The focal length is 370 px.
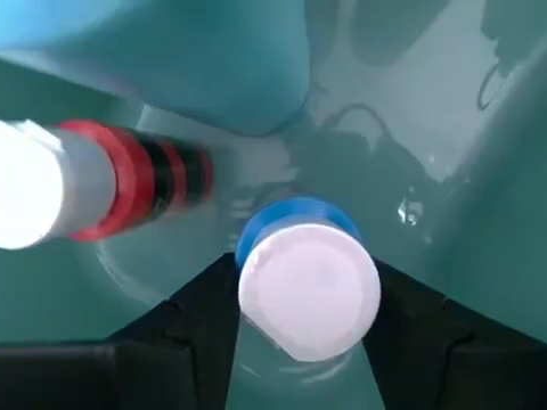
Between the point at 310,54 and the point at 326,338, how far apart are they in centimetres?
11.9

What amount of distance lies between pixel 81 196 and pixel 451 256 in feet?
0.443

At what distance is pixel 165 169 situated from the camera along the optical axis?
0.109m

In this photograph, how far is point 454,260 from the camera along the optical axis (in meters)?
0.147

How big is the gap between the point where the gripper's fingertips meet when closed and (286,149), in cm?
6.5

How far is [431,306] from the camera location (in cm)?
7.0

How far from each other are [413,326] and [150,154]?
3.06 inches

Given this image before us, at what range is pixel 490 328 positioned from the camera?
0.206 feet

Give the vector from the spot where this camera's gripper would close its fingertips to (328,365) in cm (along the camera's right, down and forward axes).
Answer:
(1.7, 5.2, 5.5)

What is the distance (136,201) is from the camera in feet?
0.302

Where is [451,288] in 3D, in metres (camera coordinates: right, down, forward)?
(0.067, 0.032, 0.139)

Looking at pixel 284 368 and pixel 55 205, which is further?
pixel 284 368

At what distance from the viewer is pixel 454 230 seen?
152 millimetres

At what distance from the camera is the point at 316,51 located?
150 mm

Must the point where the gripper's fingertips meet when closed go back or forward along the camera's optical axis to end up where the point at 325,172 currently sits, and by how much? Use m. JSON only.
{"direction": "forward", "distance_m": 0.047}

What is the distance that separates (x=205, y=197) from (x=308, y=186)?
0.147ft

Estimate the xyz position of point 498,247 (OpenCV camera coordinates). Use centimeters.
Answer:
(7.7, 1.5, 12.8)

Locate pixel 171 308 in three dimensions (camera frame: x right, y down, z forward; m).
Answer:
(-0.020, 0.020, 0.071)

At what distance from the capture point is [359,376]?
159 millimetres

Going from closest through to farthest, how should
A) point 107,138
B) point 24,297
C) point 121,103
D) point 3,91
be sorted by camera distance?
point 107,138 < point 3,91 < point 24,297 < point 121,103

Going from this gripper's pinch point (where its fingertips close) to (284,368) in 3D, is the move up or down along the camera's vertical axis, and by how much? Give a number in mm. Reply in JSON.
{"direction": "down", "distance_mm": 55}

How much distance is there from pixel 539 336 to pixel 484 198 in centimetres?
6.6

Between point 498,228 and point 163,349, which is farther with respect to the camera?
point 498,228

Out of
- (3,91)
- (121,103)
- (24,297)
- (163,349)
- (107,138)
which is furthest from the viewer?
(121,103)

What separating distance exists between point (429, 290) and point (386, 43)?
0.107 m

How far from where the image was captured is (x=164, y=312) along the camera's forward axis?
6.9 cm

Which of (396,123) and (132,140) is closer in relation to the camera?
(132,140)
